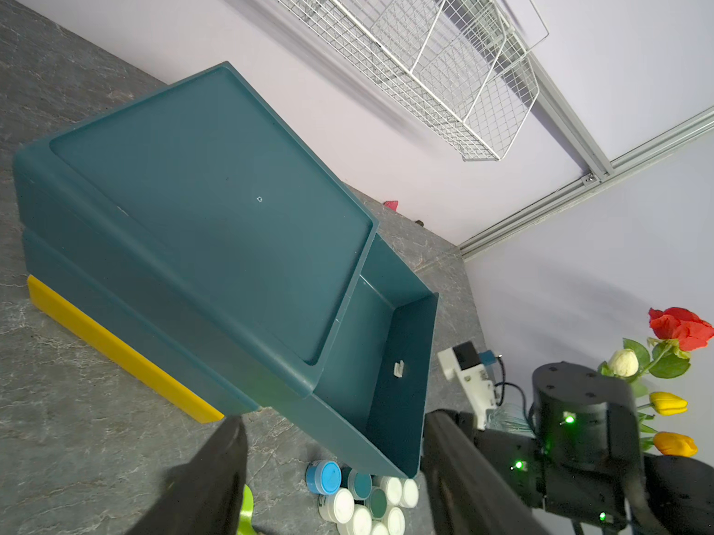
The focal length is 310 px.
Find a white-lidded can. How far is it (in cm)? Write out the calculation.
Pixel: (335, 505)
Opposite edges: (320, 513), (354, 501)
Span in the image = √((354 - 320)² + (513 - 501)²) = 36 px
Real span ≈ 4.4 cm
Depth = focal length · real span / span in the image = 310 · 4.4 / 36 = 37.9 cm
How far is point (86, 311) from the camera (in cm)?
25.0
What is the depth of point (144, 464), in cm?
30.5
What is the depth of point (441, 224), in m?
0.91
